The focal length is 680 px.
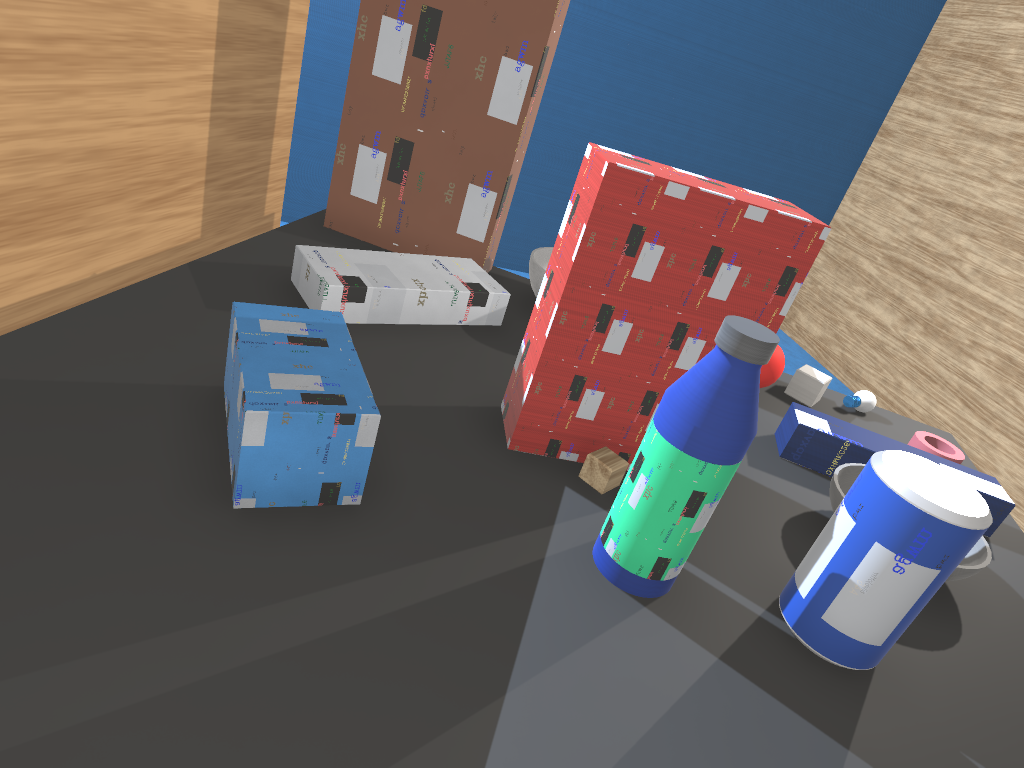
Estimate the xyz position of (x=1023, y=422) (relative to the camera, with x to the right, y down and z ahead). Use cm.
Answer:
(211.6, 15.9, 282.3)

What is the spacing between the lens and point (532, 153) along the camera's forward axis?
3488mm

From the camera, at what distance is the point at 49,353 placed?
45.0 centimetres

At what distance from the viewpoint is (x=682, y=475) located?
372mm

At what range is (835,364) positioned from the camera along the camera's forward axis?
12.605ft

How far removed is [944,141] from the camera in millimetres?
3382

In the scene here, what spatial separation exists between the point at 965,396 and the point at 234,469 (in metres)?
3.483

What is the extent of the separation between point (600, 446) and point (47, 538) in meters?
0.346

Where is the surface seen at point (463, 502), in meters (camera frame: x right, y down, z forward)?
(-0.031, 0.077, 0.441)

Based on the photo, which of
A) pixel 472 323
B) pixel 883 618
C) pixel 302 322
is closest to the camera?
pixel 883 618

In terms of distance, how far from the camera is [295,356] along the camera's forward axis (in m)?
0.407

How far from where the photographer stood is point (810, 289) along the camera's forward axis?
411.9cm

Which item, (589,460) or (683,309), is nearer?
(683,309)

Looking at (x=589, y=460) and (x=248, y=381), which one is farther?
(x=589, y=460)

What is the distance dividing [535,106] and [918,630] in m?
0.591

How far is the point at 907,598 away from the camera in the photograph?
37.8 centimetres

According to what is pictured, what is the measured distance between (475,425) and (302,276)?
9.06 inches
